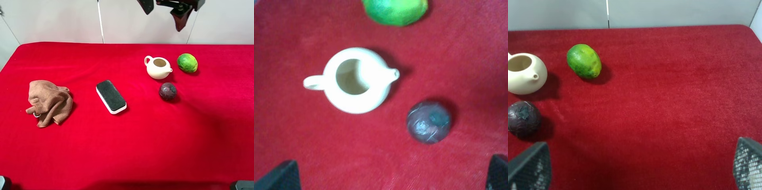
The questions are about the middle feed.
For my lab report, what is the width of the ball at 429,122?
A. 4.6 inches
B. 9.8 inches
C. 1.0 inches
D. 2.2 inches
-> D
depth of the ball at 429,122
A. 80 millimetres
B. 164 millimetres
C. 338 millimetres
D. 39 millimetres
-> C
